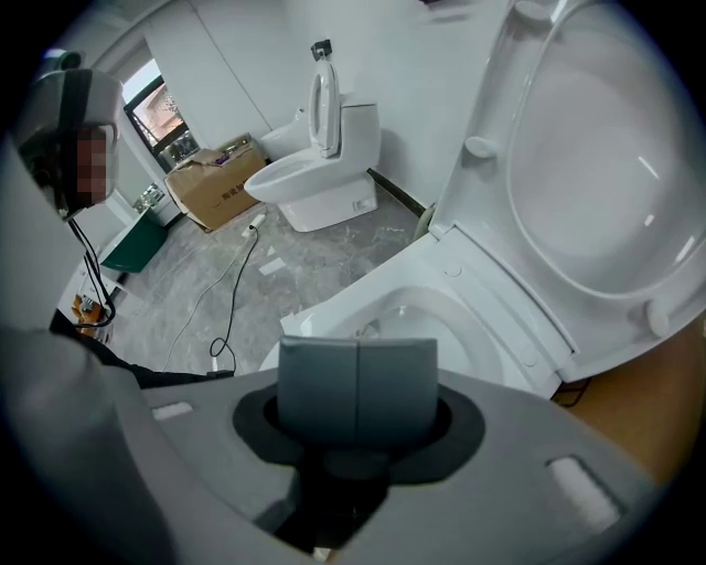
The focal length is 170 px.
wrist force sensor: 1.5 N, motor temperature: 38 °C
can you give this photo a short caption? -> a fisheye view of a robot working near an open toilet in a room with a grey floor.
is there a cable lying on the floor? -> yes, there's a cable running across the floor.
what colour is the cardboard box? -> the cardboard box is brown.
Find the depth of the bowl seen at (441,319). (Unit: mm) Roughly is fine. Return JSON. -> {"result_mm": 324}
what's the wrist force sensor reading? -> the wrist force sensor reads 1.5 N.
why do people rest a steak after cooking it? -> resting lets the juices settle back into the meat so fewer run out when you cut it.
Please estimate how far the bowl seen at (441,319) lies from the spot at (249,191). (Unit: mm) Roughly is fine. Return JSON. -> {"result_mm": 971}
